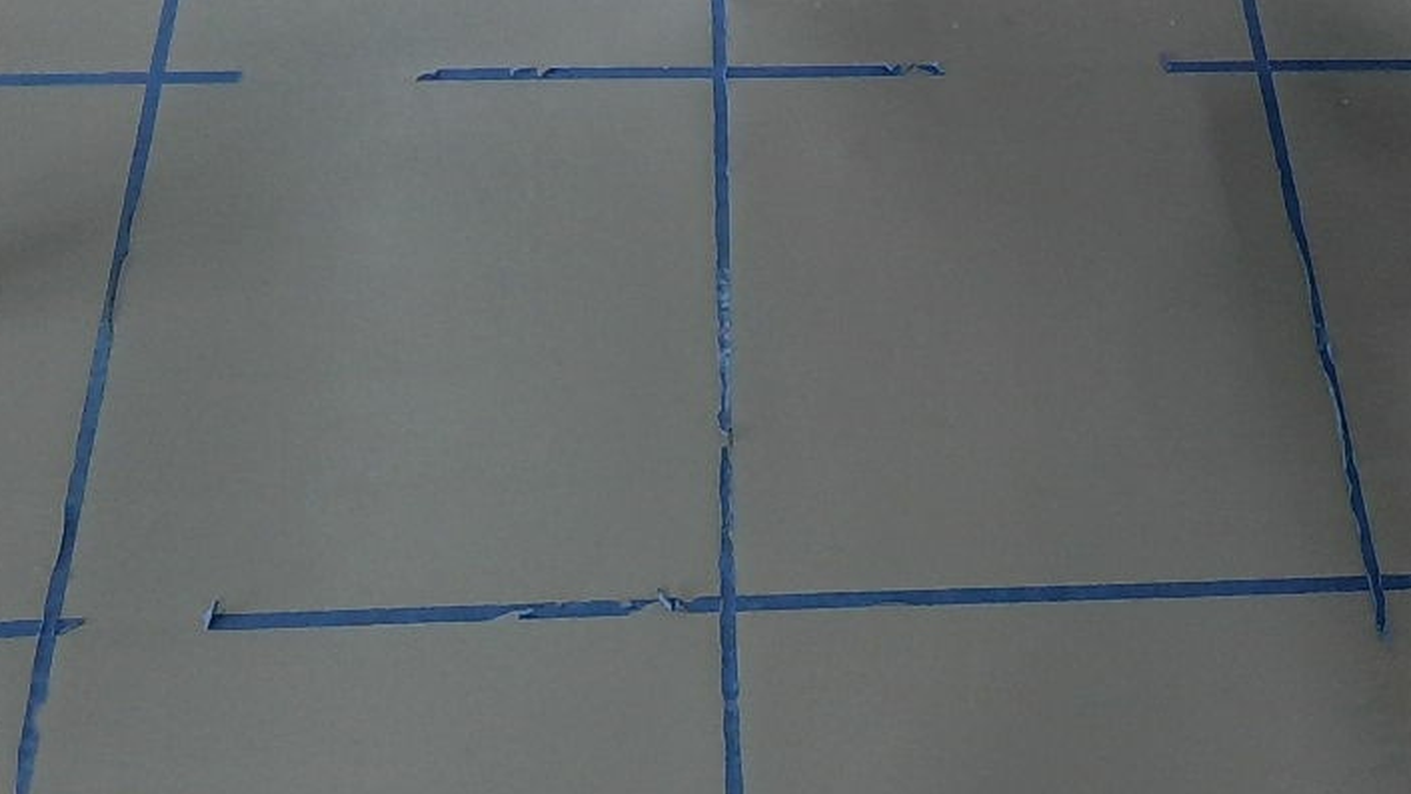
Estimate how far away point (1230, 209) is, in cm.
96.8
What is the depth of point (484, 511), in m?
0.851
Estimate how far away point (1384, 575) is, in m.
0.865
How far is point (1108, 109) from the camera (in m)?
1.005
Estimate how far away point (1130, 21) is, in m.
1.033
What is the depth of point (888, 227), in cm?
95.2
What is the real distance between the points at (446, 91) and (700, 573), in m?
0.402
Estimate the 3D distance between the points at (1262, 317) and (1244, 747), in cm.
29.3
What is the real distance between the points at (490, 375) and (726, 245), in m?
0.181
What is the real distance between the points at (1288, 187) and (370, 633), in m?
0.684
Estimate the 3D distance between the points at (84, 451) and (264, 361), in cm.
11.8
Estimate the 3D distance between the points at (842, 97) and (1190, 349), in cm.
30.5
